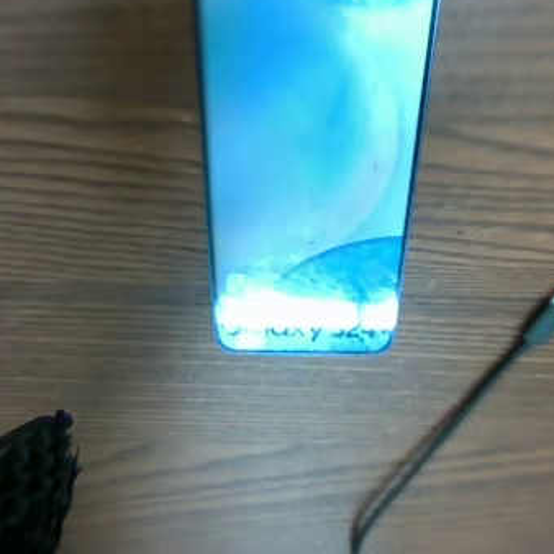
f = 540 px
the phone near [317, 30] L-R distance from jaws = Left by 3 millimeters.
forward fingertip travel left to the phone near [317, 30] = 109 millimeters.
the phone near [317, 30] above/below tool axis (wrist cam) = Up by 64 millimeters.
